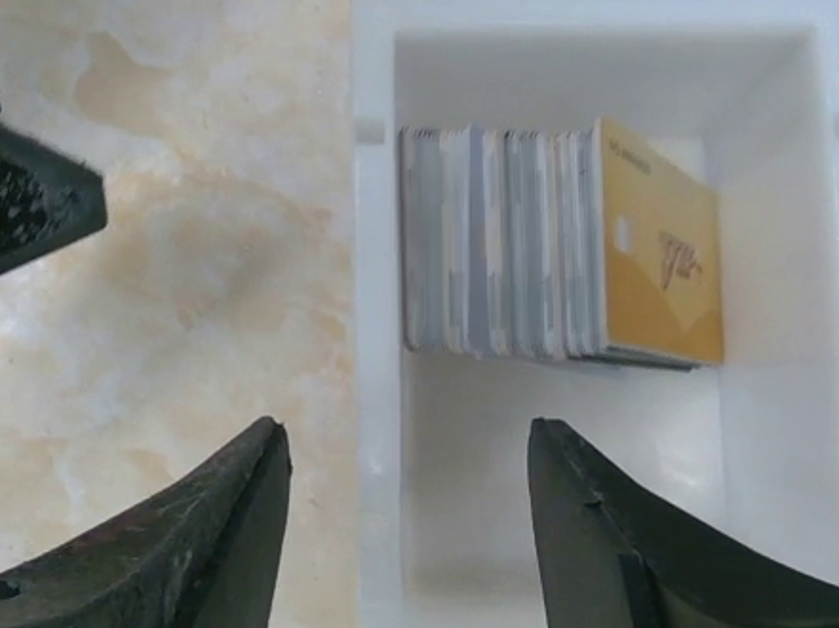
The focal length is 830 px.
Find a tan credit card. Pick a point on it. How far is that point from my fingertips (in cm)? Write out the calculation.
Where the fingertips would meet: at (412, 433), depth ≈ 14.9 cm
Tan credit card: at (661, 208), depth ≈ 21.9 cm
Ahead = object depth − fingertip depth = 21.9 − 14.9 = 7.0 cm
Right of the fingertips ≈ 6.4 cm
Down from the fingertips ≈ -5.0 cm
Total distance = √(ahead² + right² + down²) = √(7.0² + 6.4² + (-5.0)²) = 10.7 cm
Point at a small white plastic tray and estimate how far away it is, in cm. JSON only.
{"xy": [721, 67], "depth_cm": 21.0}
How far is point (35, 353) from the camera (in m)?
0.259
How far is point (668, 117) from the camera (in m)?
0.239
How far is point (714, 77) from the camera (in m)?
0.214
